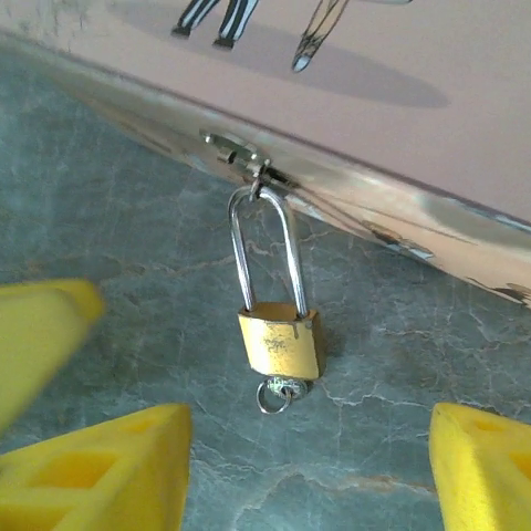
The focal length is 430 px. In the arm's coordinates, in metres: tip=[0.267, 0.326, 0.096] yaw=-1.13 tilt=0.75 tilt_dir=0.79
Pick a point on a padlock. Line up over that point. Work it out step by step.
Padlock: pixel (281, 332)
Where the gripper would land: (373, 399)
Gap right in the image: about -0.027 m
Gap up in the image: about 0.024 m
Image right, in the arm's axes = (cos(yaw), sin(yaw)) = (cos(-1.13), sin(-1.13)) = (0.427, -0.904)
Image up, in the arm's axes = (-sin(yaw), cos(yaw)) = (0.904, 0.427)
Move = gap right * image right + gap up * image up = -0.027 * (0.427, -0.904) + 0.024 * (0.904, 0.427) = (0.010, 0.035) m
Target = tip + move = (0.267, 0.326) + (0.010, 0.035) = (0.277, 0.361) m
Distance to move = sqrt(0.010^2 + 0.035^2) = 0.036 m
Lined up before the move (within 0.02 m)? 0.036 >= 0.02, so no
